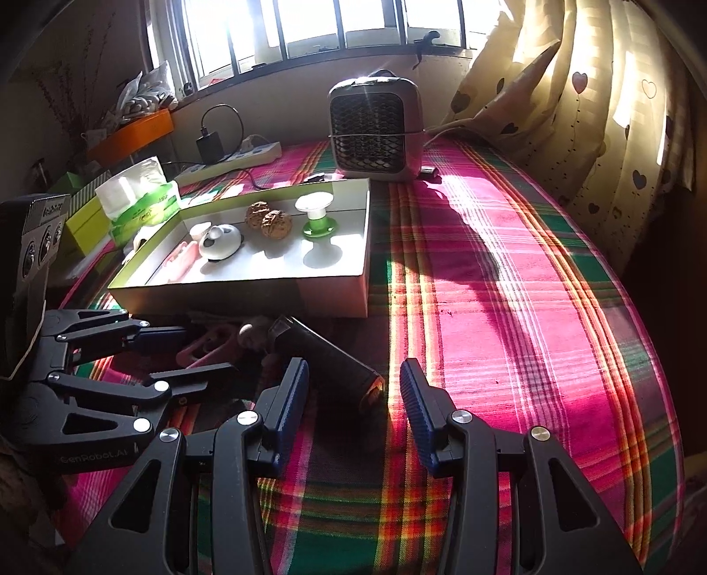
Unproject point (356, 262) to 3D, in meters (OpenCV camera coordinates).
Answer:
(0.004, -0.027, 0.210)

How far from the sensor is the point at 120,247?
311 millimetres

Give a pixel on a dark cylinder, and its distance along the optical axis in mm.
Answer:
[327,354], 129 mm

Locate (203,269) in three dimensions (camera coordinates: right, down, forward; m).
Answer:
(-0.143, -0.027, 0.236)

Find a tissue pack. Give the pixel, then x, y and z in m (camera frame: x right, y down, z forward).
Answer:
(137, 194), at (-0.356, -0.169, 0.324)

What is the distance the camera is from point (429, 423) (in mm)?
76

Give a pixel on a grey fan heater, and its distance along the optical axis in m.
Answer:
(375,128), 0.266 m

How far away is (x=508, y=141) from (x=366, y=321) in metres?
0.53

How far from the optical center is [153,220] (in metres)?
0.33

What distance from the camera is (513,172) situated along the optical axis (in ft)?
1.09

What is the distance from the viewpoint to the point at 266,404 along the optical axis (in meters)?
0.09

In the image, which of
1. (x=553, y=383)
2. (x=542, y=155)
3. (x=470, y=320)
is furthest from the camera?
(x=542, y=155)

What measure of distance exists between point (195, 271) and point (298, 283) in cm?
14.9

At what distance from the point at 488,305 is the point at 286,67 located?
2.188 ft

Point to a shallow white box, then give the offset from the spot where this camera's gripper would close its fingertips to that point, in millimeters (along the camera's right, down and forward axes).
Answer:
(349, 289), offset (-2, -40, 25)

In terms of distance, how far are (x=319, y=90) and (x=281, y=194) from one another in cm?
43.8

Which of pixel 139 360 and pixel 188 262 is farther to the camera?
pixel 188 262

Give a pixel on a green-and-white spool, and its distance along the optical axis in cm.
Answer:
(314, 214), 23.2 cm

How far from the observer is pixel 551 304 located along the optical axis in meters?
0.16

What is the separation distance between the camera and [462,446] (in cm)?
6.8

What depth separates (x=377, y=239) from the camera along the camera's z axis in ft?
0.76

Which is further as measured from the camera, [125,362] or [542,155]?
[542,155]

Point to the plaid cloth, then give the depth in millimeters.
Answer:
(508, 287), 175 millimeters
